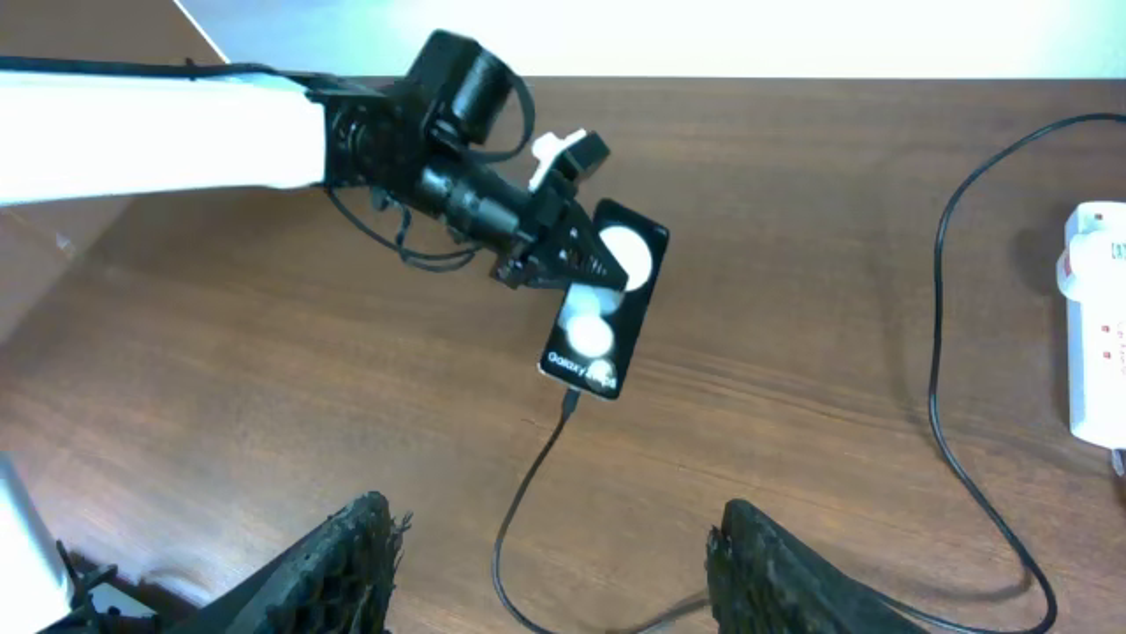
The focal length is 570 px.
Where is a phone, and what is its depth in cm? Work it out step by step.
Location: (595, 328)
Edge pixels: (576, 386), (640, 215)
Size in the image = √((640 - 576)² + (386 - 215)²) = 183 px
True size ≈ 15.7 cm
Depth = focal length · true size / size in the image = 570 · 15.7 / 183 = 48.9 cm
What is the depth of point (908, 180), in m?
0.559
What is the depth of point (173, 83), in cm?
29.0
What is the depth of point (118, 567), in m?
0.542
